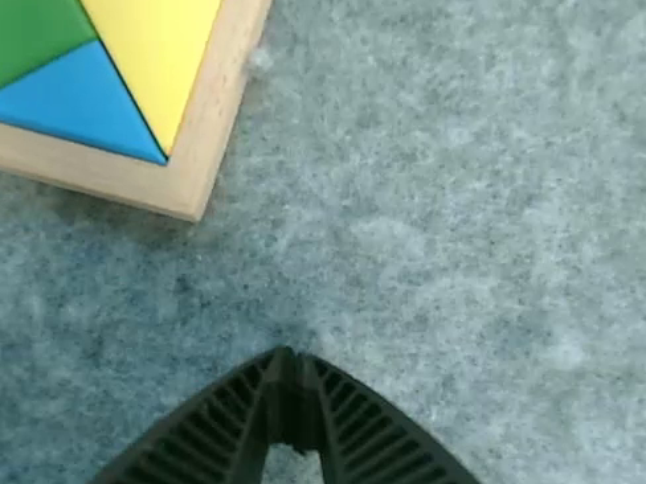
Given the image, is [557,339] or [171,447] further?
[557,339]

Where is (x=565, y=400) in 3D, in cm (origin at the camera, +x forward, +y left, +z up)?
(13.0, -5.3, -3.5)

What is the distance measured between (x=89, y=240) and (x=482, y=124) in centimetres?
9.5

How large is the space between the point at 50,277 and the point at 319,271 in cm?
6.0

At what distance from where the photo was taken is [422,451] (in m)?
0.093

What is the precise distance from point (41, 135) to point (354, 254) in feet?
0.239

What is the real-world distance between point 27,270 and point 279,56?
2.99 inches

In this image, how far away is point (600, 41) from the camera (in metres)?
0.146

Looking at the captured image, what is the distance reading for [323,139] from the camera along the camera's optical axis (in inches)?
5.55

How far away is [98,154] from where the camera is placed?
132 millimetres

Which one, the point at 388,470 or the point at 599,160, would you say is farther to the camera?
the point at 599,160

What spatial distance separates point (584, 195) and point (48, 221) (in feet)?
0.404

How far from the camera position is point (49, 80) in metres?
0.133

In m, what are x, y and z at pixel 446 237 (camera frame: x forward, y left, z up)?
(0.137, -0.029, 0.001)

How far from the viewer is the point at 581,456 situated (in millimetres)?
127

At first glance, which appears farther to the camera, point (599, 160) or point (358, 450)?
point (599, 160)

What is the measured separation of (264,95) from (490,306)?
7.2 cm

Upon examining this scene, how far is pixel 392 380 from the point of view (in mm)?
130

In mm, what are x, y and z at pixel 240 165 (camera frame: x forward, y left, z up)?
(140, 19, 18)

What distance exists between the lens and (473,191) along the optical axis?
13.9cm

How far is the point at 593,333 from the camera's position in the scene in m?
0.133
